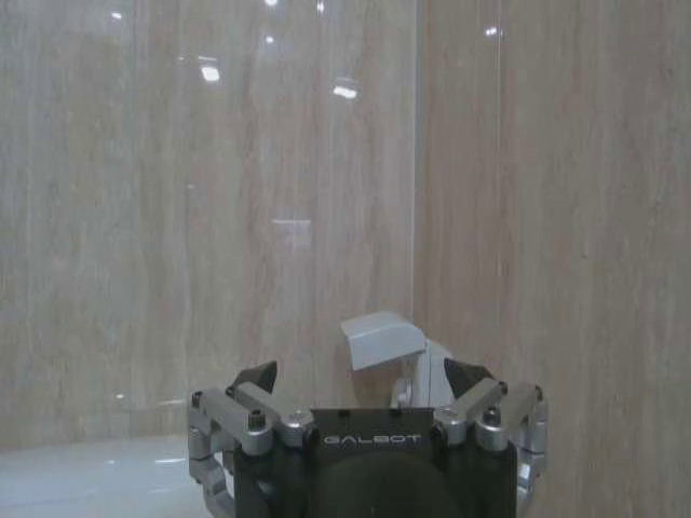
**Question:** Less than 110 cm from the camera: is that where the wall located at x=324, y=356 is? Return a boolean. Not visible? Then just say "unknown".
**Answer:** true

**Question:** Of point x=332, y=37 and point x=675, y=205, which has the smaller depth?
**Answer:** point x=675, y=205

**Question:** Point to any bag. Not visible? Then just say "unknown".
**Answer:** unknown

**Question:** So how far away from us is point x=438, y=321 in this picture?
**Answer:** 48.0 cm

